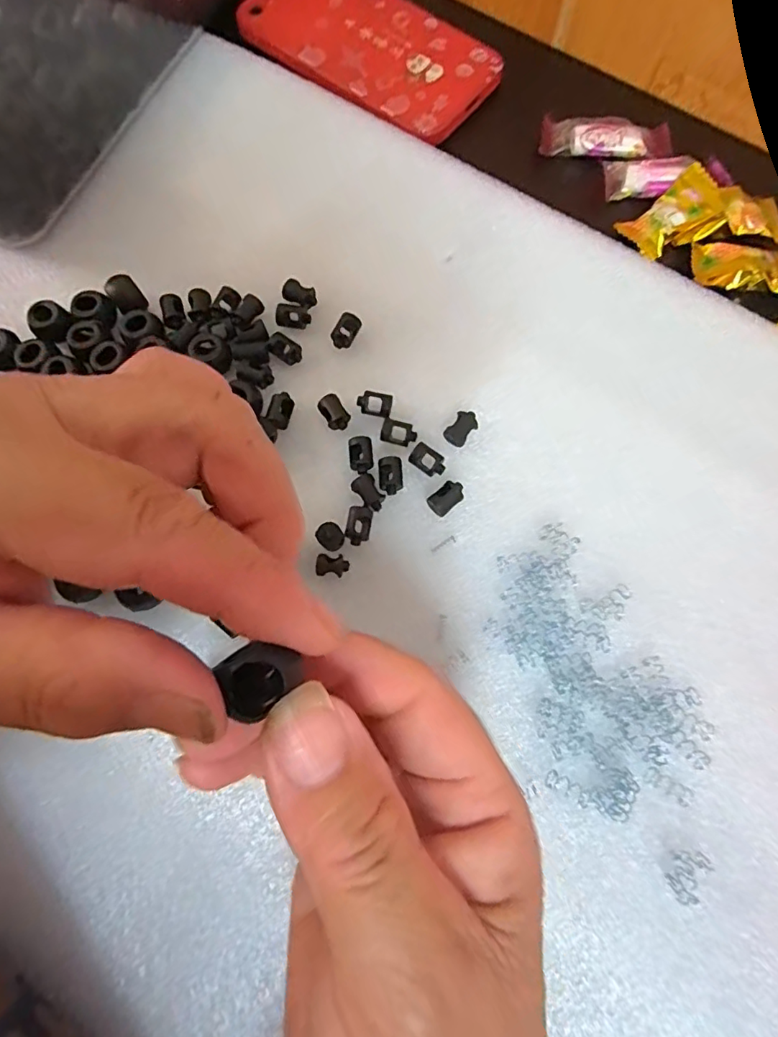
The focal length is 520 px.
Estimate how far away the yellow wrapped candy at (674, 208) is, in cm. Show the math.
Opposite edges: (641, 254), (726, 187)
Actual size ≈ 5.2 cm
Size in pixels = √((726 - 641)² + (254 - 187)²) = 108 px
Distance from the camera = focal length × actual size / size in pixels = 520 × 5.2 / 108 = 25.0 cm
